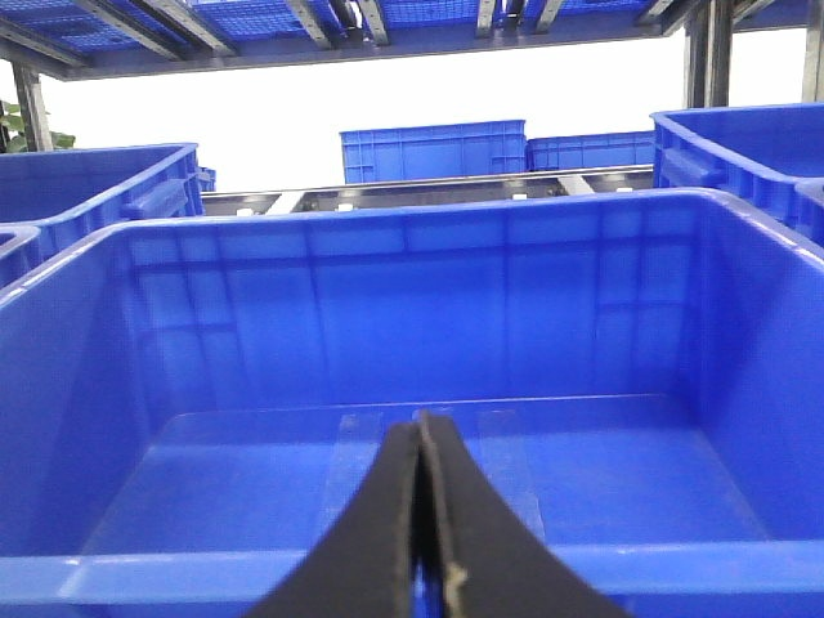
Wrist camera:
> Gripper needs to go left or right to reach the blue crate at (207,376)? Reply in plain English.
From the hand's current position, the blue crate at (207,376) is to the left.
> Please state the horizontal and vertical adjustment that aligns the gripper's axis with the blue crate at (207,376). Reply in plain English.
Aligning the claw with the blue crate at (207,376) in the gripper frame takes 6.0 inches left and 6.1 inches down.
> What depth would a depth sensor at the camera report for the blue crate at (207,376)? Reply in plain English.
Along the camera's viewing axis, the blue crate at (207,376) is 18.8 inches out.
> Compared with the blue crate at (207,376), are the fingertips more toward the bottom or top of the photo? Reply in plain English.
The fingertips are nearer the bottom of the photo than the blue crate at (207,376).
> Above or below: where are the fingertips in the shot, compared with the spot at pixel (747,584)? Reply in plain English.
In the shot, the fingertips are above the spot at pixel (747,584).
